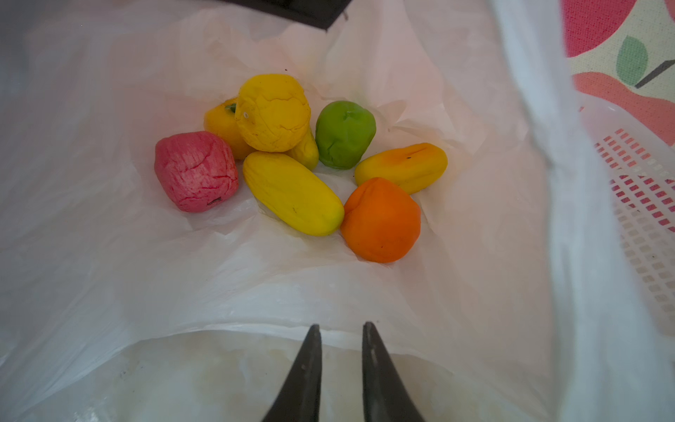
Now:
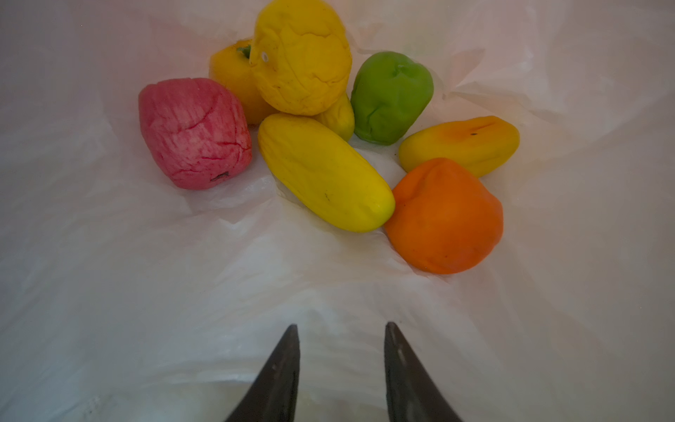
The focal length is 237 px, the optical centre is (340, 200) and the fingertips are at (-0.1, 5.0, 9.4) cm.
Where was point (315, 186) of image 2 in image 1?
[286, 203]
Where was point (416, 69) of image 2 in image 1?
[360, 113]
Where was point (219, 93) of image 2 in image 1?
[214, 141]
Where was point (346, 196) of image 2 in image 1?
[308, 208]
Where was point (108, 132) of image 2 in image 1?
[134, 173]
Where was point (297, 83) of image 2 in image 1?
[269, 131]
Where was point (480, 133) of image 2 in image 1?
[413, 157]
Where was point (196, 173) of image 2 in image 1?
[197, 199]
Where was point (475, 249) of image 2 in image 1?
[401, 239]
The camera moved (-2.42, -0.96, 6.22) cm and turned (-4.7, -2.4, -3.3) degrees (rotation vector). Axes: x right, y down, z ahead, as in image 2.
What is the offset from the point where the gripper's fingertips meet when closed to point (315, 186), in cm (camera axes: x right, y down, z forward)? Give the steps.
Same point in image 1: (286, 203)
Lens distortion: small
Corrected for the turn = (286, 203) rotated by (4.7, 2.4, 3.3) degrees = (297, 181)
Parallax in x = 297 - 315 = -18 px
Pixels from centre = 297 - 340 = -43 px
Depth = (focal length · move right - pixels from centre · move ahead) / parallax = (237 · (-2.42) - (-43) · 6.22) / (-18) = (-573.54 - (-267.46)) / (-18) = -306.08 / (-18) = 17.0 cm
Right of the camera = (x - centre x) · depth / focal length = (315 - 340) · 17.0 / 237 = -1.8 cm
Down from the camera = (y - centre y) · depth / focal length = (186 - 200) · 17.0 / 237 = -1.0 cm
From the fingertips = (right, down, depth) - fingertips = (-1.8, -1.0, 17.0) - (-0.1, 5.0, 9.4) = (-1.7, -6.0, 7.6) cm
Is that point where the fingertips would close? no
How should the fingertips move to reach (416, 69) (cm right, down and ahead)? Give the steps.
Same point in image 1: (360, 113)
Lens distortion: small
Corrected for the turn = (360, 113) rotated by (4.7, 2.4, 3.3) degrees = (377, 91)
Parallax in x = 377 - 416 = -39 px
Pixels from centre = 377 - 340 = 37 px
Depth = (focal length · move right - pixels from centre · move ahead) / parallax = (237 · (-2.42) - 37 · 6.22) / (-39) = (-573.54 - 230.14) / (-39) = -803.68 / (-39) = 20.6 cm
Right of the camera ≈ 6.6 cm
Down from the camera ≈ -10.7 cm
From the fingertips = (right, down, depth) - fingertips = (6.6, -10.7, 20.6) - (-0.1, 5.0, 9.4) = (6.7, -15.7, 11.2) cm
Is that point where the fingertips would close? no
